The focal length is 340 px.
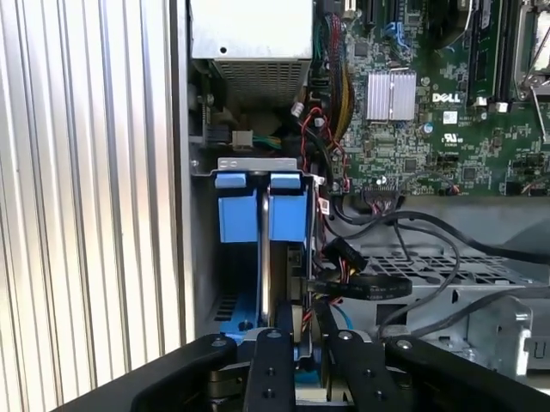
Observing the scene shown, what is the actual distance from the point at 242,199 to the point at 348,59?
0.202m

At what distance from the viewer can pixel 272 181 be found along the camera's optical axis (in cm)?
18.1

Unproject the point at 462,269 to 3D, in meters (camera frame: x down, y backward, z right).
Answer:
(0.052, -0.296, 0.165)

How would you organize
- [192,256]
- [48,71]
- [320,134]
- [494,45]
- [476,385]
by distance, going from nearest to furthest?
[476,385], [192,256], [320,134], [494,45], [48,71]

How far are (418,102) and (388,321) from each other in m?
0.202

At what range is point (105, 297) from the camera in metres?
0.362

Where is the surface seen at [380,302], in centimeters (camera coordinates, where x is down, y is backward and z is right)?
(7.1, -26.2, 8.2)

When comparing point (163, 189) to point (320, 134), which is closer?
point (320, 134)

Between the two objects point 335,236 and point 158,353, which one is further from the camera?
point 158,353

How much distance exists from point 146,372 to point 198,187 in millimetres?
130

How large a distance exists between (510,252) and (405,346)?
258 millimetres

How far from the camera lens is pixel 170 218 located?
0.353 metres

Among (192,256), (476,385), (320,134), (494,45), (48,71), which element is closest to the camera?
(476,385)

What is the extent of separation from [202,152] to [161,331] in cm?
24.9

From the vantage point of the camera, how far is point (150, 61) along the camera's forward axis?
1.094ft

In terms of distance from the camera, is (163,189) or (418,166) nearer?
(418,166)

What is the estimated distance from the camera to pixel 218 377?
0.298 feet

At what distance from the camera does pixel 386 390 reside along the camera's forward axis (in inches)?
2.93

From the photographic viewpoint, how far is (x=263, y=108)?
0.313 m

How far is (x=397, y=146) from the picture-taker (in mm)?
324

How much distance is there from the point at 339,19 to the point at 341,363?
0.239 metres

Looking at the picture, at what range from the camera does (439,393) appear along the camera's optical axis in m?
0.082

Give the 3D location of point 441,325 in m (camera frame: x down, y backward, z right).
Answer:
(0.086, -0.251, 0.124)
